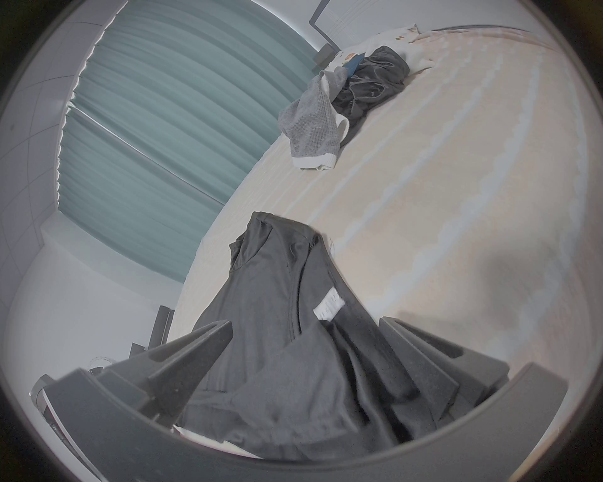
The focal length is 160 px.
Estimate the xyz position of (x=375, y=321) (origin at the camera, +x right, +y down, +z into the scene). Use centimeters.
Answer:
(5.6, 6.1, 10.9)

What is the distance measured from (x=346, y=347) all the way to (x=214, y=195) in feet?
5.791

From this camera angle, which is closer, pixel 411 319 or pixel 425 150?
pixel 411 319

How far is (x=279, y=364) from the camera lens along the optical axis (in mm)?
144

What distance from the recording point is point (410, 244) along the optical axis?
116 millimetres

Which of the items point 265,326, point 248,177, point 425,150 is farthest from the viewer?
point 248,177

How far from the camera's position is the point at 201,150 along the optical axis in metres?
1.223

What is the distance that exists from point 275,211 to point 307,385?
1.034 ft

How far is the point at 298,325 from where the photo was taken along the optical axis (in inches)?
6.17

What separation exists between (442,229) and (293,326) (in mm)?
163

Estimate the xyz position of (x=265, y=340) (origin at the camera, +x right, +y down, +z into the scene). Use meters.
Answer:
(-0.044, 0.123, 0.180)

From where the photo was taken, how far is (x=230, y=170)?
1412 millimetres

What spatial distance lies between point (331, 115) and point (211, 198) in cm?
163.5

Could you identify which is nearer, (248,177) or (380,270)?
(380,270)

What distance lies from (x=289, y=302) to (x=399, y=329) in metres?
0.131

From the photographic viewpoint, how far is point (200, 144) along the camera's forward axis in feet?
3.893

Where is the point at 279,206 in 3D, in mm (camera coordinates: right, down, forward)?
(-48, -76, 355)

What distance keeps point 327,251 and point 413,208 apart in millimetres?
98

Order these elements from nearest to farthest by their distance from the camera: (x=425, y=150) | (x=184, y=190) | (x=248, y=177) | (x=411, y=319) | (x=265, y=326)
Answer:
(x=411, y=319) < (x=425, y=150) < (x=265, y=326) < (x=248, y=177) < (x=184, y=190)

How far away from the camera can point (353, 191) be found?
0.654ft

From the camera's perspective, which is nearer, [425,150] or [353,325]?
[353,325]

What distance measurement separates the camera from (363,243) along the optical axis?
15.3 cm

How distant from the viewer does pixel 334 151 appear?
262 mm
